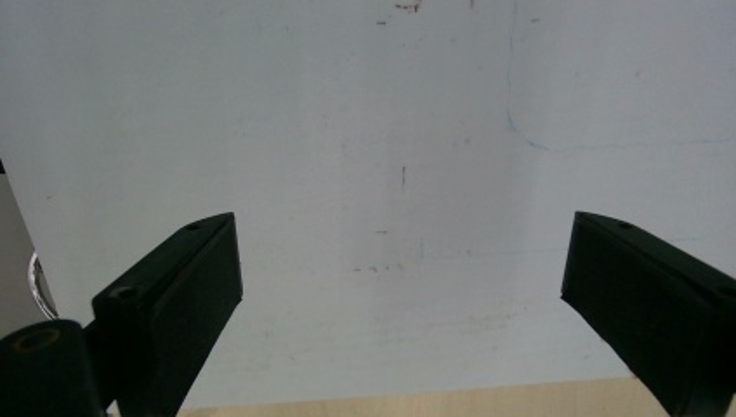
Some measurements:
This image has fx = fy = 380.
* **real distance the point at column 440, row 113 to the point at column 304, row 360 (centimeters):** 20.2
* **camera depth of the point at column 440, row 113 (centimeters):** 22.5
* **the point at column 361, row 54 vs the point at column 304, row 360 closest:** point at column 361, row 54
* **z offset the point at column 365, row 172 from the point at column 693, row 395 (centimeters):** 17.2
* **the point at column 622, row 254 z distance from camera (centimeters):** 7.7
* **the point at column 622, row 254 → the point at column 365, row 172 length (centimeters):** 17.0
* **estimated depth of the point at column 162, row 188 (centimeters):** 22.9
